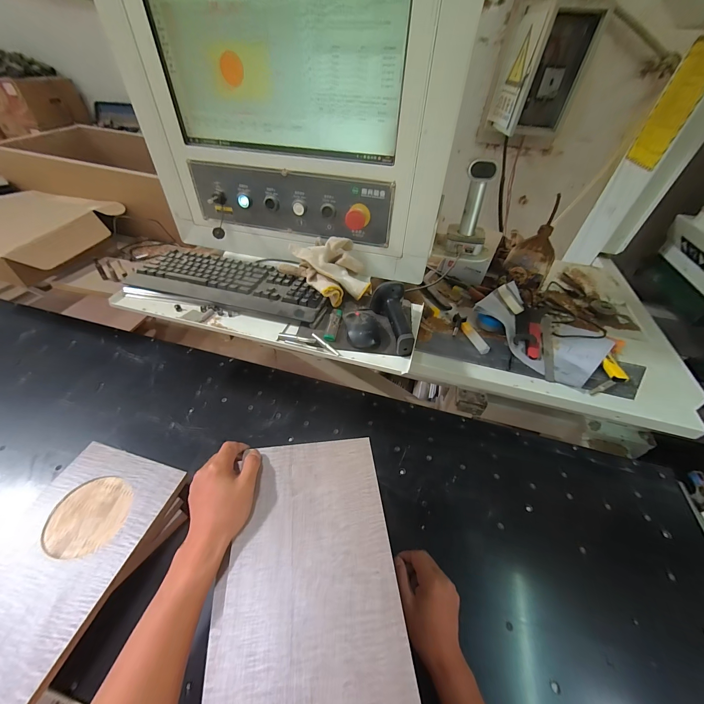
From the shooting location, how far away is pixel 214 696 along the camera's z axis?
0.943 ft

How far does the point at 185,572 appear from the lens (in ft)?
1.102

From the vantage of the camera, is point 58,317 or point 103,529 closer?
point 103,529

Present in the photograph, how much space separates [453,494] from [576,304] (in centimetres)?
68.5

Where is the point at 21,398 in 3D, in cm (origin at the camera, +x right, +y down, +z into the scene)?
(-78.7, 11.2, 70.5)

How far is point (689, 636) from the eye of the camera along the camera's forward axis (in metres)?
0.446

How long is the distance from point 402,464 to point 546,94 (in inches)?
91.53

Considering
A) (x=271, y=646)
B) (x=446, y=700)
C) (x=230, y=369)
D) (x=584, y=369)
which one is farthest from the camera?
(x=230, y=369)

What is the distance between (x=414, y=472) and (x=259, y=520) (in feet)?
1.089

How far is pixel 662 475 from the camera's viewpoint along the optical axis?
624 mm

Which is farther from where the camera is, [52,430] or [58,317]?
[58,317]

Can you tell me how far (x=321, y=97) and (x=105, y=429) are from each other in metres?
0.788

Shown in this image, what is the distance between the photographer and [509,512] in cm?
57.0

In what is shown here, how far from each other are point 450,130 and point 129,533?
0.802m

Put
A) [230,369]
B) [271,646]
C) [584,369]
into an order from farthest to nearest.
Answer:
[230,369]
[584,369]
[271,646]

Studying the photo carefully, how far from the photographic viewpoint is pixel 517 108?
1487 millimetres

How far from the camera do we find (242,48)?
0.491m

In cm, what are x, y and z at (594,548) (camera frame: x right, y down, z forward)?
(43.2, 35.0, 52.6)

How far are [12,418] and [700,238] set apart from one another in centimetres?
186.7

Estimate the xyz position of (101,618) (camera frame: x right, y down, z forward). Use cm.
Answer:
(-36.4, 38.8, 43.0)

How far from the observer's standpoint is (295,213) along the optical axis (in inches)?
24.64

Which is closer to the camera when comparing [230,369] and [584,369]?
[584,369]

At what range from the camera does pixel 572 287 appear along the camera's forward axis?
912 mm
